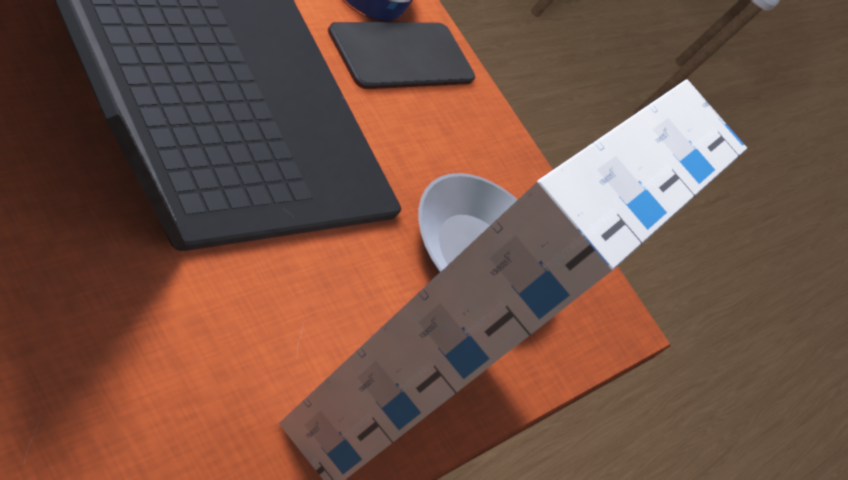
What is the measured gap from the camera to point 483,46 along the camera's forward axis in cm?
260.6

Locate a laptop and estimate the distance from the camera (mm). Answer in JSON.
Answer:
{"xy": [228, 118], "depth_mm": 825}

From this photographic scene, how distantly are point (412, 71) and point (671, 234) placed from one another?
1.736 m

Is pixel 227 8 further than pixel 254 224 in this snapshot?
Yes

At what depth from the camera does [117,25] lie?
2.675 ft

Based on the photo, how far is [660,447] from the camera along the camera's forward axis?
2.173 m

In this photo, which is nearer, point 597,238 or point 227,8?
point 597,238

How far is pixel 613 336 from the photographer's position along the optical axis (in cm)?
95.6

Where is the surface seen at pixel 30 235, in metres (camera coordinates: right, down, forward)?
(-0.253, -0.003, 0.691)

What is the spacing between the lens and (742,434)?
234.1cm

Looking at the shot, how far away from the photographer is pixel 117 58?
2.612 ft

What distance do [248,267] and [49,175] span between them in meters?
0.149

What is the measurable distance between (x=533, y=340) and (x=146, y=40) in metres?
0.391

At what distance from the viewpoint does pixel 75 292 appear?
0.687 metres

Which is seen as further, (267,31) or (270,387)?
(267,31)

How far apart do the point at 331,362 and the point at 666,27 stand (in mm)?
2643

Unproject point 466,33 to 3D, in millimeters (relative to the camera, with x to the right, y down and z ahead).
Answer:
(102, -498, 2596)

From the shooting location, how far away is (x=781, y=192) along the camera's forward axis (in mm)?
3027

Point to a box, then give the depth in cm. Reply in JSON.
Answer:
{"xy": [515, 278], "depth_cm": 55.5}
